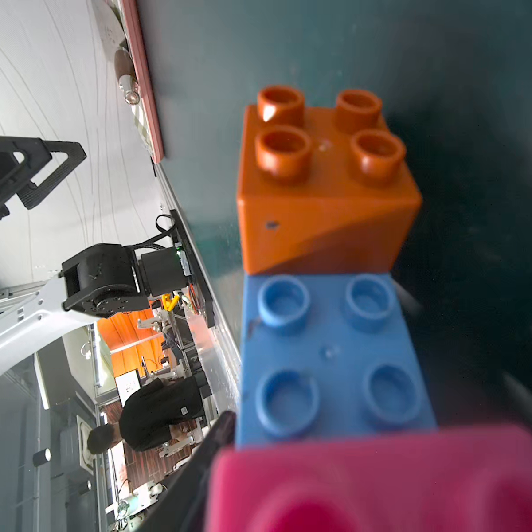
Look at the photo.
the orange brick seen at <323, 183> alignment move from the tool axis ... Right 6 millimetres, up 75 millimetres.
the pink brick seen at <393, 479> horizontal offset from tool tip ... Right 14 millimetres.
the pink brick seen at <393, 479> depth (from camera) ... 41 millimetres.
